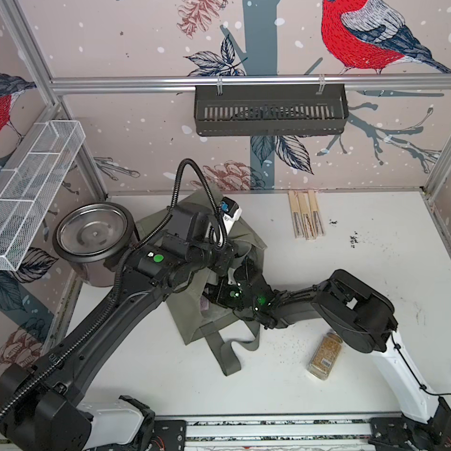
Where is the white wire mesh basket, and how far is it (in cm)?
(36, 175), 84.5 cm
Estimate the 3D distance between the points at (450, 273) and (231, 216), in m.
0.742
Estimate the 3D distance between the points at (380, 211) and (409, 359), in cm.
64.7
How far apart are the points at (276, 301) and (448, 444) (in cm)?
46.0
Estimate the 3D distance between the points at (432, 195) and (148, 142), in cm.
102.1
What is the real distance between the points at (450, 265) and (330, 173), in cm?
48.0
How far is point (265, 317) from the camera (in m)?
0.794
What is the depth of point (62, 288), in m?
1.039
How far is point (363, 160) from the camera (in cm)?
118.9
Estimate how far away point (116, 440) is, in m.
0.612
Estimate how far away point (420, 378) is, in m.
0.633
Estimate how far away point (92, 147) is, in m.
1.132
